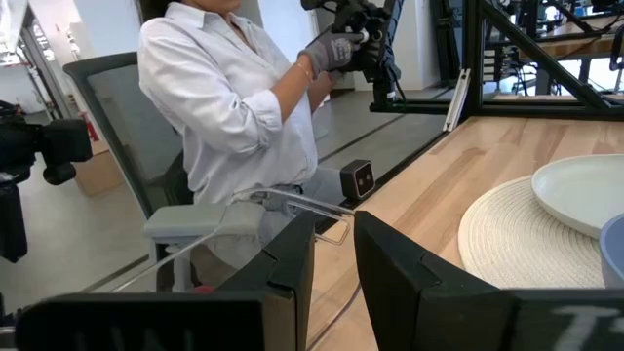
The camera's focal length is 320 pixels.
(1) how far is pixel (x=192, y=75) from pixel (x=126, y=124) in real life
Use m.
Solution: ~0.255 m
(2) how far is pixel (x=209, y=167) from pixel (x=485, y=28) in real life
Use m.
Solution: ~0.666 m
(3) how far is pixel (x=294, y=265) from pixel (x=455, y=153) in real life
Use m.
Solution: ~0.592 m
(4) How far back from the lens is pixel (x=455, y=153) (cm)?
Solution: ~59.0 cm
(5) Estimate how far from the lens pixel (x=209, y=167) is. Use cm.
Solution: ~65.2 cm
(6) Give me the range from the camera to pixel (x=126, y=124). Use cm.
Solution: ~69.5 cm
